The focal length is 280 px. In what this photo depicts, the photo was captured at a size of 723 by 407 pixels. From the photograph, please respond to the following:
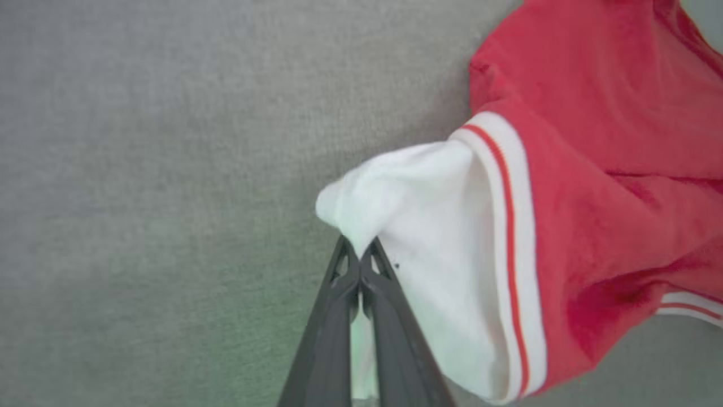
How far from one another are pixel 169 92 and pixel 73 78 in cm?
5.3

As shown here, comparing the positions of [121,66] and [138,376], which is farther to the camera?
[121,66]

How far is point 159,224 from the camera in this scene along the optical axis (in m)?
0.127

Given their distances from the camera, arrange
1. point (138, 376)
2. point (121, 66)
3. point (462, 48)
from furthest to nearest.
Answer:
point (462, 48)
point (121, 66)
point (138, 376)

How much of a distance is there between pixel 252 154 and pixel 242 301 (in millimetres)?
71

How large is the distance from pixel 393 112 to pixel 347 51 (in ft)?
0.156

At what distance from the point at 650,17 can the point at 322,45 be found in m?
0.258

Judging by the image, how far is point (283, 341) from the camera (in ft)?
0.419

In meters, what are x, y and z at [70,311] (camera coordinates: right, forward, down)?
(-0.129, 0.115, 0.052)

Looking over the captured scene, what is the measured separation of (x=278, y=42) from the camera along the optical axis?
0.521 ft

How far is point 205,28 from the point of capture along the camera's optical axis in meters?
0.155

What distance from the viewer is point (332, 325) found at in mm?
64

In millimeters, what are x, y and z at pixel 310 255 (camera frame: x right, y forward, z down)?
(-24, 135, 30)

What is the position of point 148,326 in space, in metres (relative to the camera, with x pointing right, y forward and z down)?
(-0.094, 0.119, 0.059)

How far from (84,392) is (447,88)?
23.8 centimetres

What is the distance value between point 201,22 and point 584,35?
0.851 feet

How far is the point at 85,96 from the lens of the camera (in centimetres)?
13.7

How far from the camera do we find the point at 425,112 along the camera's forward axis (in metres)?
0.160

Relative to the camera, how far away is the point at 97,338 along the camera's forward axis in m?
0.115

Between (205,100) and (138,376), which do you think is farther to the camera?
(205,100)

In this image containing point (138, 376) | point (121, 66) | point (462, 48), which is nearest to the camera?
point (138, 376)

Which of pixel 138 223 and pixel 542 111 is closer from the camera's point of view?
pixel 138 223

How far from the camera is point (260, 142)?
0.465ft
